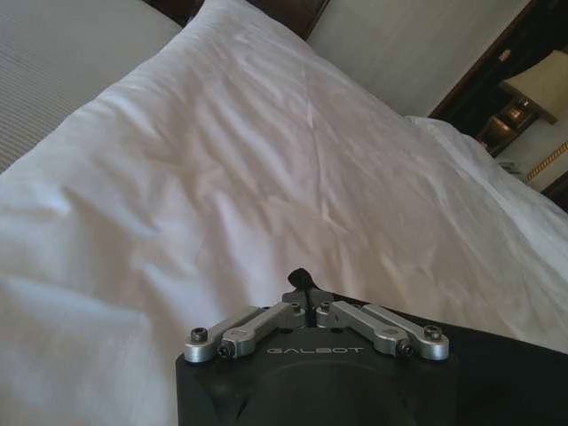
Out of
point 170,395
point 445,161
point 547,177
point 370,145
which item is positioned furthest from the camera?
point 547,177

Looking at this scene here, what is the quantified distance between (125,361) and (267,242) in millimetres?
163

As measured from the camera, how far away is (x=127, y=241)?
258 millimetres

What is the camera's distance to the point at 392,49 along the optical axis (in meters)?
3.27

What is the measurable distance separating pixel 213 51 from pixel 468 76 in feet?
11.09

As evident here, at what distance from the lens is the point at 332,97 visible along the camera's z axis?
96.6 centimetres

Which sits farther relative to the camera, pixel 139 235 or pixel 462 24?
pixel 462 24

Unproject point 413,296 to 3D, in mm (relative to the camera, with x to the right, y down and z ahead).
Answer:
(155, 96, 426)

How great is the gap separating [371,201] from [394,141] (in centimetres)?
51.6

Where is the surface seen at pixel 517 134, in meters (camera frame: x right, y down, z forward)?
(1.671, -0.605, 2.504)

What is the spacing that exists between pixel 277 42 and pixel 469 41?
2956 millimetres

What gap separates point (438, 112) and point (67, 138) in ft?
12.48

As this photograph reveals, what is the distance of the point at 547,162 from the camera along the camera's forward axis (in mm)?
2231

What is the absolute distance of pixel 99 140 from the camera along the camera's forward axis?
320 millimetres

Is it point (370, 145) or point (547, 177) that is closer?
point (370, 145)

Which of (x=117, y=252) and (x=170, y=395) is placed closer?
(x=170, y=395)

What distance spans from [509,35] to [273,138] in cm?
361.1

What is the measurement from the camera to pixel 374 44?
3.25m

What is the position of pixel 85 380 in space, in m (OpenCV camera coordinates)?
(-0.107, 0.087, 0.185)

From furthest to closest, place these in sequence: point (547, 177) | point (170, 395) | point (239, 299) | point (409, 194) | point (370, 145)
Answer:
point (547, 177)
point (370, 145)
point (409, 194)
point (239, 299)
point (170, 395)

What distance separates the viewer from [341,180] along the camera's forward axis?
0.54 metres

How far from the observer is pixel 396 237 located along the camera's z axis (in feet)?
1.79

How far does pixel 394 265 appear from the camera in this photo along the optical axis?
0.47 meters
